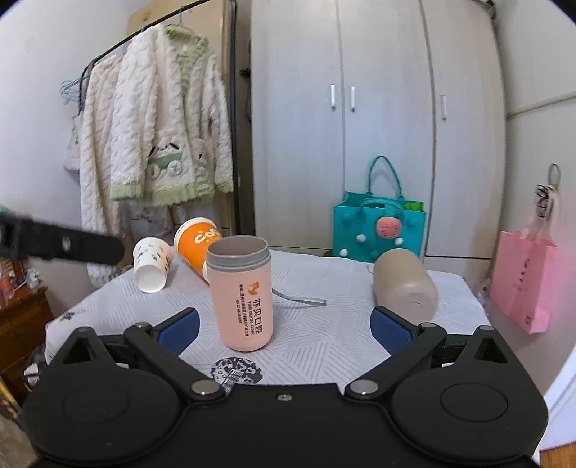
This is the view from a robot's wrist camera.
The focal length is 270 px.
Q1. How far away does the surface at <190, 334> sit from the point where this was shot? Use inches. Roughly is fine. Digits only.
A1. 5

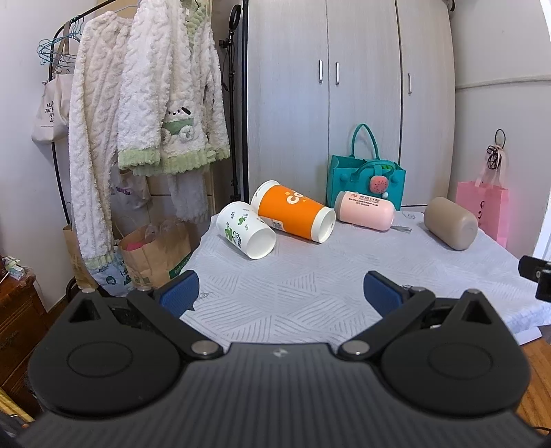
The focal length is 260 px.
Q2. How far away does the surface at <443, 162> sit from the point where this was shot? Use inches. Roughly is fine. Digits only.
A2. 44

